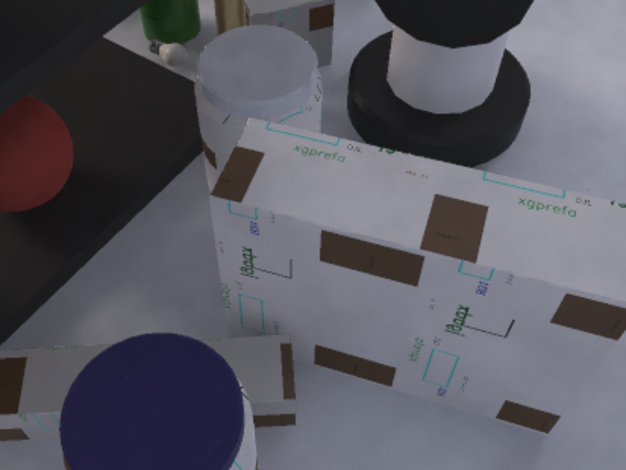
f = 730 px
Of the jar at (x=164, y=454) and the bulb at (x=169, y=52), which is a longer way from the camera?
the bulb

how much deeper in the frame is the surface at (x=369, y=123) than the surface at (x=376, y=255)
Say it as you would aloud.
twenty-one centimetres

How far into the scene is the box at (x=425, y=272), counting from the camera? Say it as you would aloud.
thirty-five centimetres

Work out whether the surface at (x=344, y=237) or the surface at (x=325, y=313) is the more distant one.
the surface at (x=325, y=313)

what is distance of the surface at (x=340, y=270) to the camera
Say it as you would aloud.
thirty-eight centimetres

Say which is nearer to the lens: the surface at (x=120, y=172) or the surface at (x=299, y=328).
the surface at (x=299, y=328)

